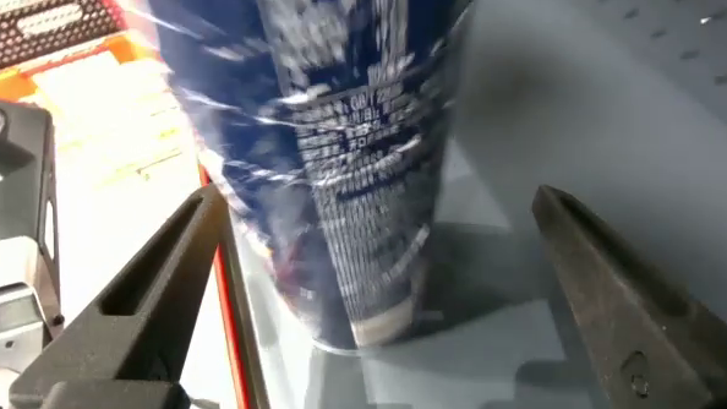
I want the one farther from the camera, point <264, 393> or point <588, 85>.
Answer:
point <588, 85>
Compute the depth of point <557, 320> in camera coordinates. [centimetres] Number only.
Answer:
19.6
Nearer to camera: point <534, 401>, or point <468, 198>?
Answer:
point <534, 401>
Work out how far point <521, 61> is from the camera's viewpoint. [centimetres] Number only.
Answer:
29.7
What's the camera depth reading for point <10, 216> in centimetres? Number only.
Answer:
36.4
Length of the straight line joining point <468, 198> and point <264, 393> in centimetres? Number only.
Answer:
15.0
